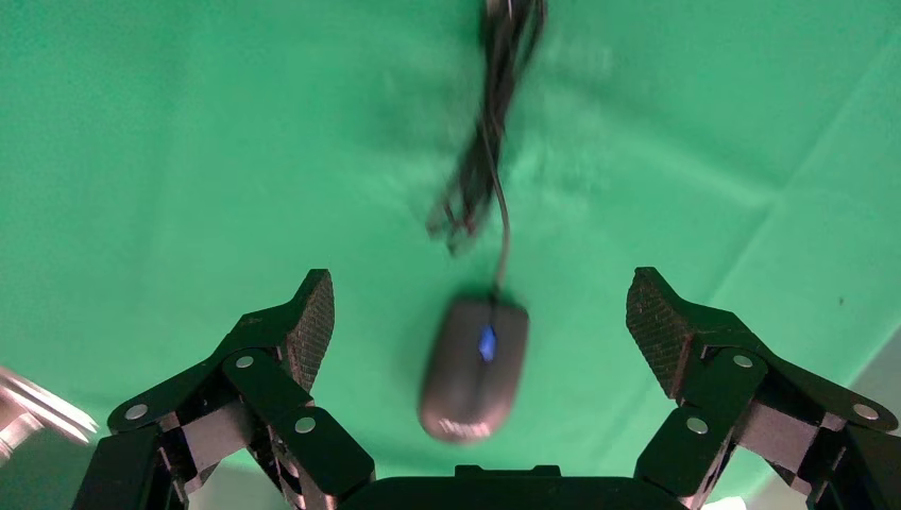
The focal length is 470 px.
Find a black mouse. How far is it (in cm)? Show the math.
Position in the image: (479, 345)
Edges: (430, 360), (518, 382)
Apparent span = sqrt((518 - 430)^2 + (382 - 360)^2) = 91 px
Actual span ≈ 6.0 cm
Distance from the camera = focal length * actual span / apparent span = 470 * 6.0 / 91 = 31.0 cm
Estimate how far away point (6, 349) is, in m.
0.270
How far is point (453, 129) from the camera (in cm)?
24.8
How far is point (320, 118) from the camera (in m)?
0.239
